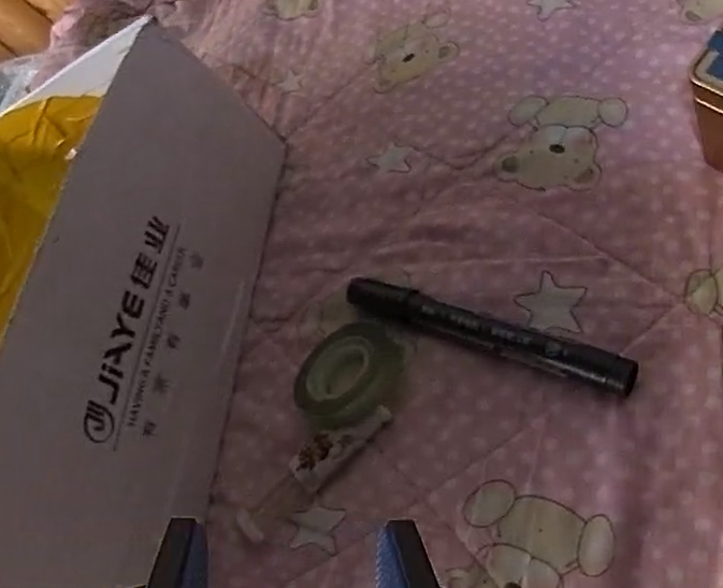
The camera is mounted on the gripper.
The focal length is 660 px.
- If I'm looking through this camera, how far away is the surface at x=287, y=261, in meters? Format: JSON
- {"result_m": 0.346}
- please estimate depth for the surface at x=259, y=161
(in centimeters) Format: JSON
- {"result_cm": 36.5}
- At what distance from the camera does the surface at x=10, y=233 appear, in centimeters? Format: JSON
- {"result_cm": 44.8}
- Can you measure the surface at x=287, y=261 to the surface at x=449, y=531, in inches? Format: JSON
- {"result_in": 6.7}
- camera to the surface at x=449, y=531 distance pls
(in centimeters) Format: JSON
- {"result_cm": 23.4}
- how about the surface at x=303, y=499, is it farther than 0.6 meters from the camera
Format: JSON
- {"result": false}
